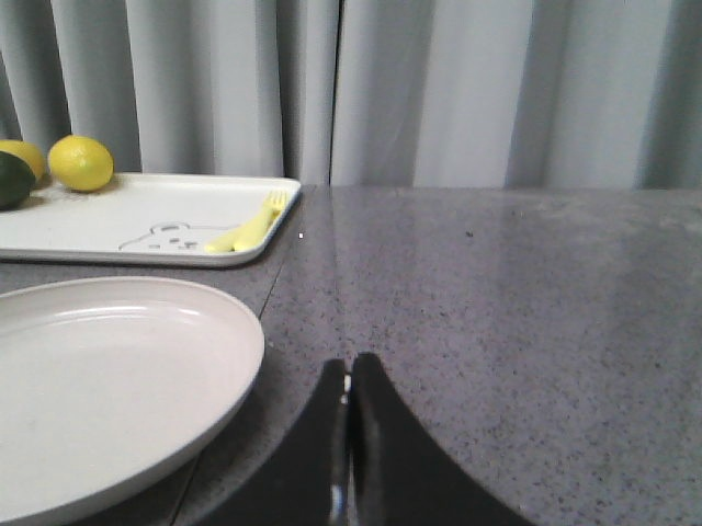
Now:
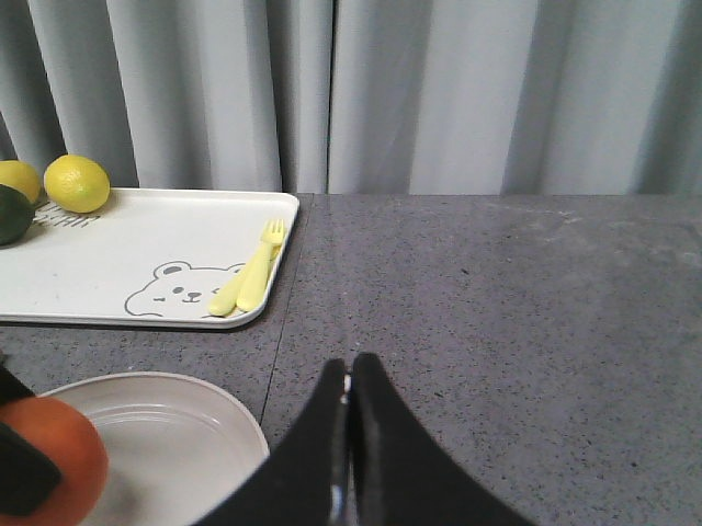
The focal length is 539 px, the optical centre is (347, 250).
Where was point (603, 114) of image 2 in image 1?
[601, 108]
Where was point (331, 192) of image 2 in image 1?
[334, 184]
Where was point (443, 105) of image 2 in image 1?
[444, 99]
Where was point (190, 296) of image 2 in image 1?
[186, 244]
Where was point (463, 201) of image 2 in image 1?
[466, 191]
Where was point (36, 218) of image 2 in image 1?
[37, 195]
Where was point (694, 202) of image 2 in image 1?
[699, 194]
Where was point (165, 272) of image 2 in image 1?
[162, 229]
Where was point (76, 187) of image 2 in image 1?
[79, 161]
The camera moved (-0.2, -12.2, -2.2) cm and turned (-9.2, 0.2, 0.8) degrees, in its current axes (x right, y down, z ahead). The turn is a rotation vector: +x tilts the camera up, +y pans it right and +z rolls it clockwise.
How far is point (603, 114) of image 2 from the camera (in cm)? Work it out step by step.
Match in image 1: (601, 108)
Lens distortion: small
With the camera's turn undone = (601, 108) rotated by (9.2, -0.2, -0.8) degrees = (611, 7)
Shift in y = 7 - 114 = -107 px
Pixels from centre = 7 - 250 = -243 px
Depth = (focal length × move down - pixels from centre × move ahead) / shift = (539 × (-12.2) - (-243) × (-2.2)) / (-107) = (-6575.8 - 534.6) / (-107) = -7110.4 / (-107) = 66.5 cm
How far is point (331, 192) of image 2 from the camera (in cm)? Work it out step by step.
Match in image 1: (334, 184)
Lens distortion: small
With the camera's turn undone = (334, 184) rotated by (9.2, -0.2, -0.8) degrees = (330, 94)
Shift in y = 94 - 192 = -98 px
Pixels from centre = 94 - 250 = -156 px
Depth = (focal length × move down - pixels from centre × move ahead) / shift = (539 × (-12.2) - (-156) × (-2.2)) / (-98) = (-6575.8 - 343.2) / (-98) = -6919 / (-98) = 70.6 cm
